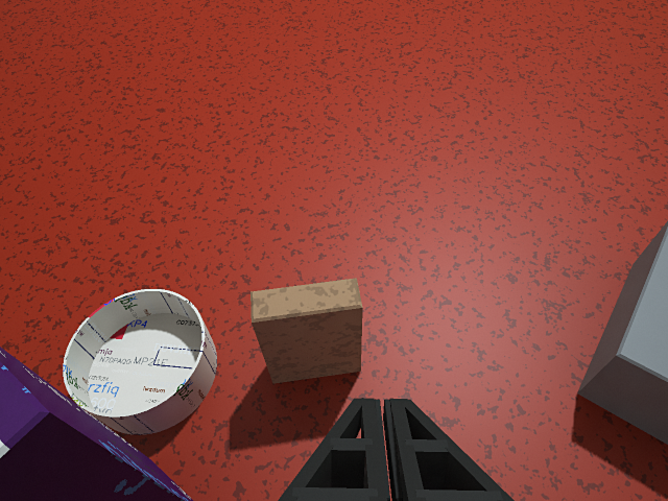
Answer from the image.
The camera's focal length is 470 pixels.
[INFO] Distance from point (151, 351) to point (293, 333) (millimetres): 73
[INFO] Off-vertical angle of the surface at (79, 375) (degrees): 1
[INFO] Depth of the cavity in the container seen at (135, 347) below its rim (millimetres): 17
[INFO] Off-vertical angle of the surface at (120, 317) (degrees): 1
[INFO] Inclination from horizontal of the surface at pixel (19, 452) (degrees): 90
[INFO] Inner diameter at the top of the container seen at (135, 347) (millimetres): 50
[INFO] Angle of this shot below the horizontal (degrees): 52
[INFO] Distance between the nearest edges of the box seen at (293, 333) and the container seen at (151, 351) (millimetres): 22
